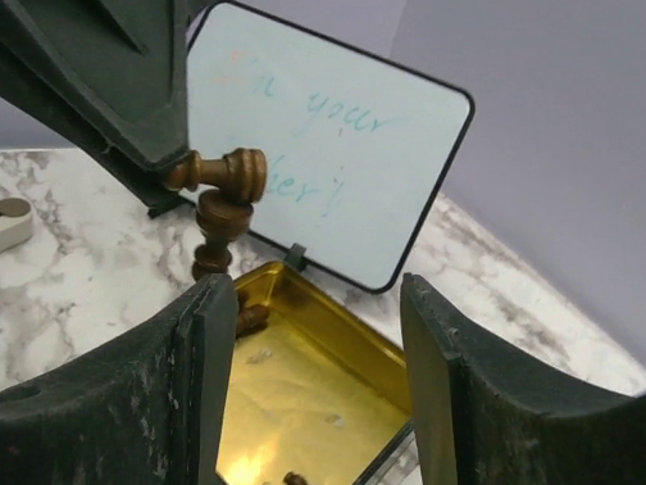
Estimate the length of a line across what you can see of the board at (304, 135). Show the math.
Physical size ≈ 20.4 cm
Edges: (258, 235), (347, 46)
Size in pixels = √((347 - 258)² + (235 - 46)²) = 209 px
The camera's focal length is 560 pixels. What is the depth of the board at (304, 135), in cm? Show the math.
Depth = focal length · physical size / size in pixels = 560 · 20.4 / 209 = 54.7 cm
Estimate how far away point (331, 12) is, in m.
0.76
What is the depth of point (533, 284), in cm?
64.3
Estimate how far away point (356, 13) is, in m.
0.78
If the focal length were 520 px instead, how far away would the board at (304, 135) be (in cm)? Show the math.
Depth = focal length · physical size / size in pixels = 520 · 20.4 / 209 = 50.8 cm
